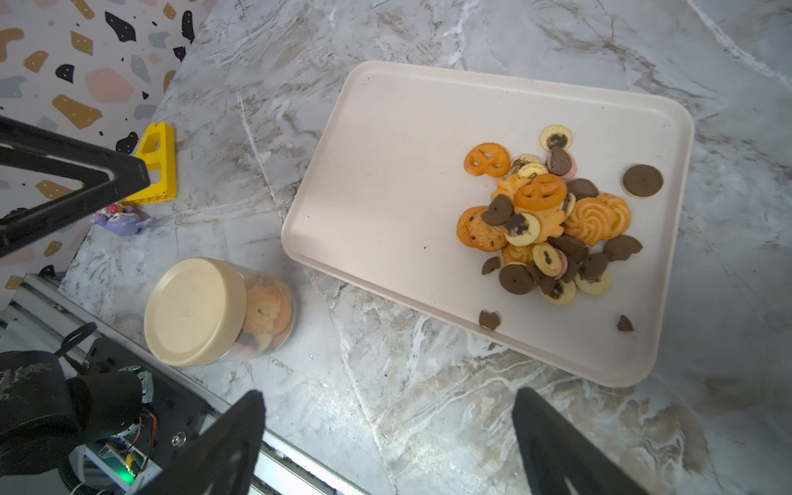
In real life, the beige tray is about 38.4 cm long.
The beige tray has a width of 27.0 cm.
Comparing the cookies and the beige tray, the smaller distance from the camera belongs to the cookies.
